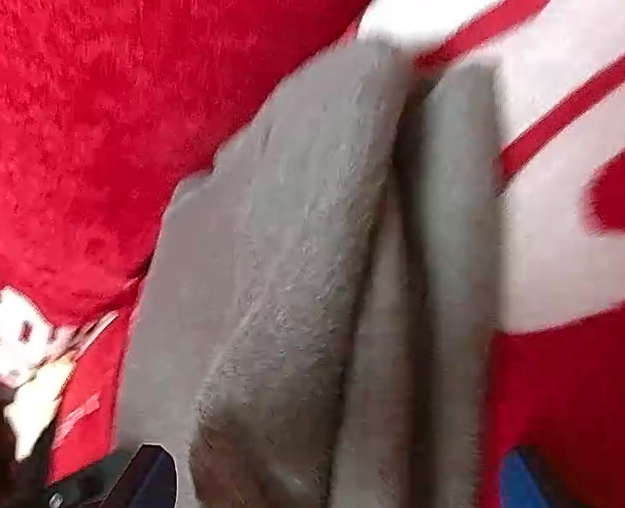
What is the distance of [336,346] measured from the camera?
0.408ft

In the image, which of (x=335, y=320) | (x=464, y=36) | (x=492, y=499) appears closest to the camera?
(x=492, y=499)

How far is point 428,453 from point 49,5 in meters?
0.273

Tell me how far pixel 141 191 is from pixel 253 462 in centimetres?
29.5

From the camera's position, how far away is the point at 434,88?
0.158 m

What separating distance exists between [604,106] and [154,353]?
222 millimetres

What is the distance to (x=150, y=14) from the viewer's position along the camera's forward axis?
23.8cm

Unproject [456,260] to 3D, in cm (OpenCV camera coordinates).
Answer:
(3.6, 0.1, 13.0)

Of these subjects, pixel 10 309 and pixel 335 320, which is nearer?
pixel 335 320

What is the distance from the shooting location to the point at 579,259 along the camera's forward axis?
0.108 meters

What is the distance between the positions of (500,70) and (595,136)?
4.8 centimetres

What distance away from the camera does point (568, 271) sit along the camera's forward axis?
0.109 m

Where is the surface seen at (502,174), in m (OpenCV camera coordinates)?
(0.051, -0.023, 0.136)

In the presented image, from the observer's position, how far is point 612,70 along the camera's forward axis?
11.4 centimetres

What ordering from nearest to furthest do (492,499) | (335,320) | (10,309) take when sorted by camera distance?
(492,499)
(335,320)
(10,309)

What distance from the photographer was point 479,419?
113 millimetres

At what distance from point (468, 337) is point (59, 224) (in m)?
0.383

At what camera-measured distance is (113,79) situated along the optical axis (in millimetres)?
275

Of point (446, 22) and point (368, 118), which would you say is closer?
point (368, 118)

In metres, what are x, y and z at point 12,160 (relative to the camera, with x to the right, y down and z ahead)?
(-0.223, -0.075, 0.343)

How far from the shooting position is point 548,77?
132 millimetres

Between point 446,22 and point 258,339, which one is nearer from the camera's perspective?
point 258,339

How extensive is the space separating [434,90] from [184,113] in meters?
0.190
